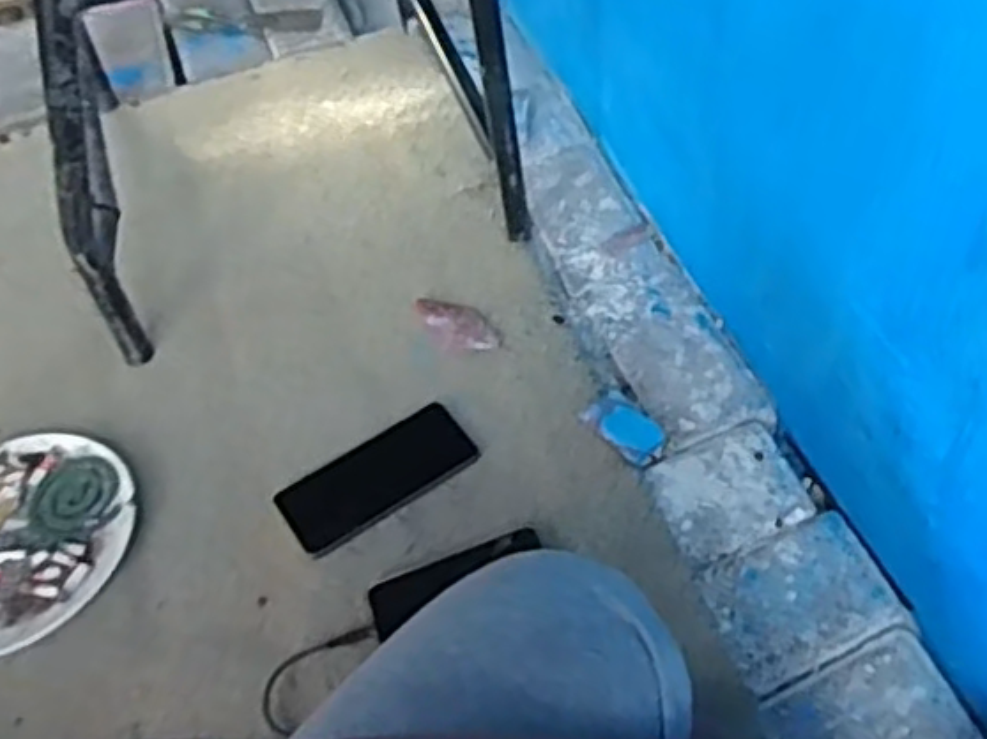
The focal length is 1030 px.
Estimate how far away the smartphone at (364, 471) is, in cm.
89.1
